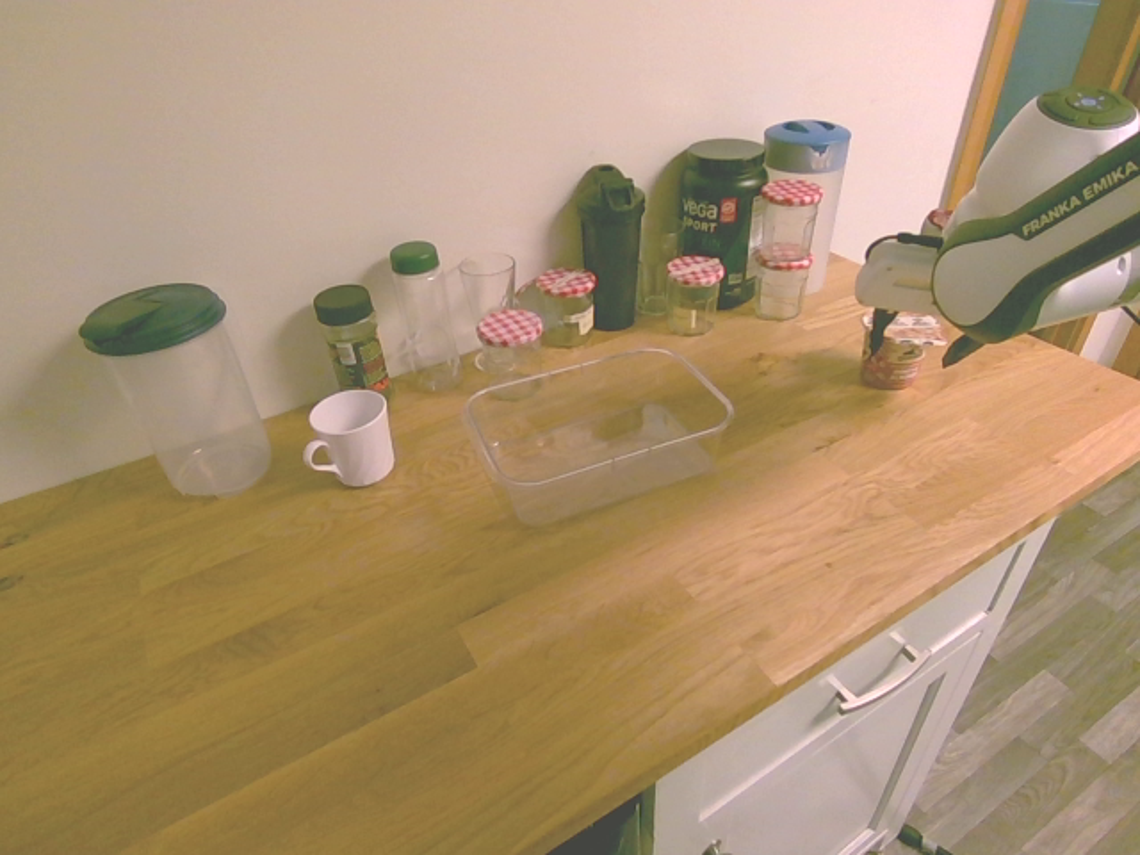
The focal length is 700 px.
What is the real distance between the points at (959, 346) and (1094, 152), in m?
0.304
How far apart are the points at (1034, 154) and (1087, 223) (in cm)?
14.0
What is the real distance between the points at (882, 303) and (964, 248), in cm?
21.6
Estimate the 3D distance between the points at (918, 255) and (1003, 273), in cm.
19.7
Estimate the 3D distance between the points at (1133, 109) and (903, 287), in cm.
23.2
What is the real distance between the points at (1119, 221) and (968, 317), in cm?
12.9
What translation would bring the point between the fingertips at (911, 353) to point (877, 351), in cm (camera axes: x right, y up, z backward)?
-4.4, 0.1, 0.8
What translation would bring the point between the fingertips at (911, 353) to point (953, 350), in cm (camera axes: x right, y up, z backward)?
3.9, 0.2, 2.3
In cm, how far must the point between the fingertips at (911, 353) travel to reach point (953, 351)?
4.5
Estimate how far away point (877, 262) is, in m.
0.717
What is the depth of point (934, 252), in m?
0.704
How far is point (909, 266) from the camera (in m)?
0.704
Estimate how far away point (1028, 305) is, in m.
0.515
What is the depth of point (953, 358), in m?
0.821
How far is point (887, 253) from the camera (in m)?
0.709
